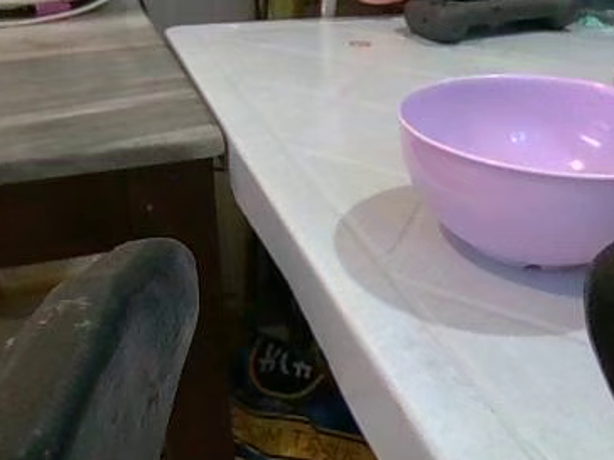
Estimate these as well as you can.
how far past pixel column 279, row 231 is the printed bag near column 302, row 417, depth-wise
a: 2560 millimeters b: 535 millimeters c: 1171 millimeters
b
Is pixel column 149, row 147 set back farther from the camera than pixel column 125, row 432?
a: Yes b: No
a
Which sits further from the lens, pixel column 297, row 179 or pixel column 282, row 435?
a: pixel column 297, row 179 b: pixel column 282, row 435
b
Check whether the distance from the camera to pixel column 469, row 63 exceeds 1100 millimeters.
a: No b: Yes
a
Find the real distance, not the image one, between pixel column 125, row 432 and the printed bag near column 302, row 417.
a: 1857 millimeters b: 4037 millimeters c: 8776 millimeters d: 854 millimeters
d
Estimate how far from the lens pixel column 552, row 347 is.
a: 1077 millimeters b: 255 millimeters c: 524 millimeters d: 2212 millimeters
b
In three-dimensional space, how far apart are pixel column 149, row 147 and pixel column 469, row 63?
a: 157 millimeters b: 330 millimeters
b
